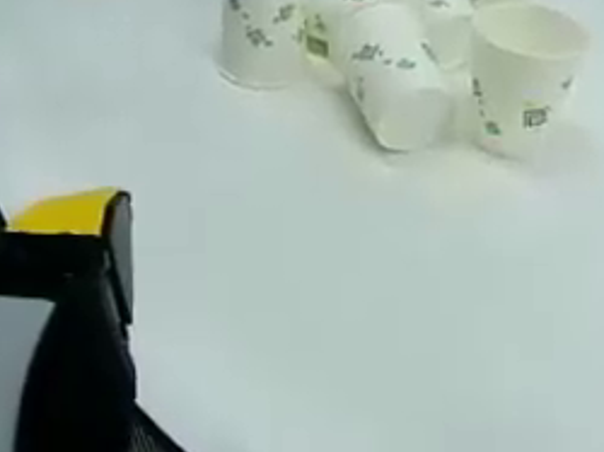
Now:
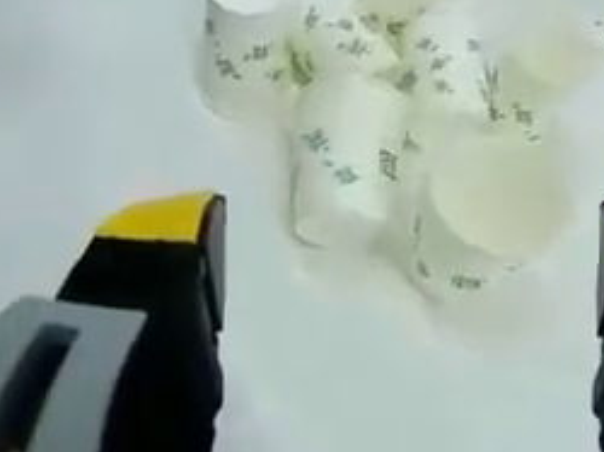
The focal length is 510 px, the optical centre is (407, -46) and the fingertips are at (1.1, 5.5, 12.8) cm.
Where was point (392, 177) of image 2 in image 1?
[436, 62]
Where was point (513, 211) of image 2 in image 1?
[554, 25]
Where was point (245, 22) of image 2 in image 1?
out of view
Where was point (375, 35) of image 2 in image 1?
out of view
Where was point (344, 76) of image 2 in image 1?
[356, 18]
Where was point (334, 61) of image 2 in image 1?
[344, 9]
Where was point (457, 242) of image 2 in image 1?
[522, 65]
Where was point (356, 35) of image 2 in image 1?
out of view
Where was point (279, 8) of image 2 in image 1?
out of view
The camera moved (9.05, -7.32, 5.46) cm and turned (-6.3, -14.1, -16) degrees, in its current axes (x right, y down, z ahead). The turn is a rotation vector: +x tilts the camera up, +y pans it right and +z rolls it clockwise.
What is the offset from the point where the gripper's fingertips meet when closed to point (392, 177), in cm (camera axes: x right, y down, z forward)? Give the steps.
In image 1: (436, 62)
Lens distortion: noticeable, but triangulation still works here
Without the rotation = (436, 62) rotated by (6.3, 14.1, 16) degrees = (539, 30)
Shift in x = 539 - 392 = 147 px
Pixels from centre = 539 - 407 = 132 px
Depth = (focal length * move right - pixels from centre * move ahead) / shift = (510 * 9.05 - 132 * 5.46) / 147 = (4615.5 - 720.72) / 147 = 3894.78 / 147 = 26.5 cm
Right of the camera ≈ -0.8 cm
Down from the camera ≈ 12.4 cm
From the fingertips = (right, down, depth) - fingertips = (-0.8, 12.4, 26.5) - (1.1, 5.5, 12.8) = (-1.9, 6.9, 13.7) cm
Between the fingers? no
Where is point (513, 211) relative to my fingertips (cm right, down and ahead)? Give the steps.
In image 1: (554, 25)
Lens distortion: too large to triangulate
Estimated depth ≈ 21.9 cm
Right of the camera ≈ 5.1 cm
Down from the camera ≈ 12.3 cm
From the fingertips = (right, down, depth) - fingertips = (5.1, 12.3, 21.9) - (1.1, 5.5, 12.8) = (4.0, 6.8, 9.1) cm
Between the fingers? no
